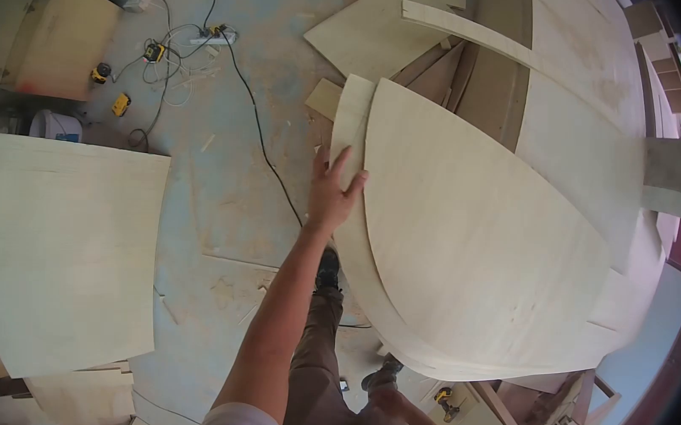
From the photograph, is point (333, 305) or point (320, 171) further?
point (333, 305)

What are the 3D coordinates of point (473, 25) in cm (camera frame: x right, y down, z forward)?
(36.7, -49.1, 49.2)

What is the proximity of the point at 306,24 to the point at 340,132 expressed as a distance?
31.06 inches

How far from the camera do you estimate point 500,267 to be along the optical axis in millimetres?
552

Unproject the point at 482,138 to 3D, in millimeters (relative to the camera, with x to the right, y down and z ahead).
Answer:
(318, -161, 500)

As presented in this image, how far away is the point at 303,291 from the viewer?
0.397 meters

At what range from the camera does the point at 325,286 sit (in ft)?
3.483

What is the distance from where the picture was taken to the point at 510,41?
1.648ft

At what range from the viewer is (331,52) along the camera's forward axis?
36.49 inches

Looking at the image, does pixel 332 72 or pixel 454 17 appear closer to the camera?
pixel 454 17

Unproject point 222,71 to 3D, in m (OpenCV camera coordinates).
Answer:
(-0.502, -0.615, 0.929)

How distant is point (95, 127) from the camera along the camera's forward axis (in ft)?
2.933

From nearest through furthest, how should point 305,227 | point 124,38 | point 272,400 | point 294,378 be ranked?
point 272,400 < point 305,227 < point 294,378 < point 124,38

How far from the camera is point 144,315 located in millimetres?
1087

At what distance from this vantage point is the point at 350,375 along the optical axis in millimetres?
1210

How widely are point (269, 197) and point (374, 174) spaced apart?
64.4cm

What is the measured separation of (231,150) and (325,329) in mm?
784

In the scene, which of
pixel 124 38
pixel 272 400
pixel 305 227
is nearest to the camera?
pixel 272 400

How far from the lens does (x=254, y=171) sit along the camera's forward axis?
1.021 meters

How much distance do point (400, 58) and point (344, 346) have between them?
1.371 meters

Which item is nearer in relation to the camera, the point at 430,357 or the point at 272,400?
the point at 272,400

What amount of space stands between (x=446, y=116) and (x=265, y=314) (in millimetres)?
508

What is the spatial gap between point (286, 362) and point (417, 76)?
1.099m
